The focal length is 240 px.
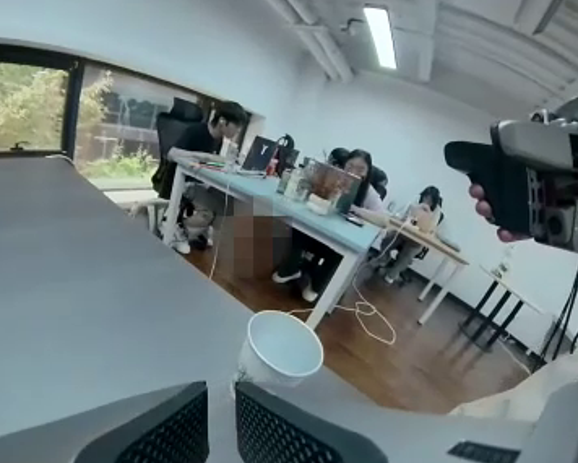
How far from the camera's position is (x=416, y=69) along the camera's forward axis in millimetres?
3233

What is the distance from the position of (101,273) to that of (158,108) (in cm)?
252.2

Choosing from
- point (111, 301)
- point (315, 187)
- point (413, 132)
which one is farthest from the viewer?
point (413, 132)

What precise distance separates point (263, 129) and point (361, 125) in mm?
1515

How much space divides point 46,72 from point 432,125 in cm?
453.9

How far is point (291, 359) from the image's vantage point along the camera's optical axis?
22.6 cm

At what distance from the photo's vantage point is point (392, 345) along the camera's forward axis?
1803 millimetres

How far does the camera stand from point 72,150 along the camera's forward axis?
4.853 feet

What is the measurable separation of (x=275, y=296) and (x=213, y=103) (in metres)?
2.47

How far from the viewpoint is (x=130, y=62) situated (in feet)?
5.20

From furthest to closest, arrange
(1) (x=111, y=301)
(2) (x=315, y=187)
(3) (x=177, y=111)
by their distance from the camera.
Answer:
(3) (x=177, y=111) → (2) (x=315, y=187) → (1) (x=111, y=301)

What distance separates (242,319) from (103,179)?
2401 mm

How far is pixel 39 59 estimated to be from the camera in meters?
0.98

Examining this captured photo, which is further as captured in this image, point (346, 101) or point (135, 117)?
point (346, 101)

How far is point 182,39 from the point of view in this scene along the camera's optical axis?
6.231 feet

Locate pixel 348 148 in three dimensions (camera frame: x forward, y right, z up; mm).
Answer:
(3927, 961, 1303)

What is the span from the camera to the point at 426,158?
3.56 m

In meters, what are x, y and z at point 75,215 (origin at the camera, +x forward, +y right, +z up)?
(0.373, -0.422, 0.044)

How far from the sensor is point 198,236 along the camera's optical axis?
188.8 centimetres

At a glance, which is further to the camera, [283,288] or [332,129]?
[332,129]

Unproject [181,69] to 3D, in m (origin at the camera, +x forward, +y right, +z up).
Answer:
(2.054, -0.964, 1.650)

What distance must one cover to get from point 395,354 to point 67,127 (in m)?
3.11
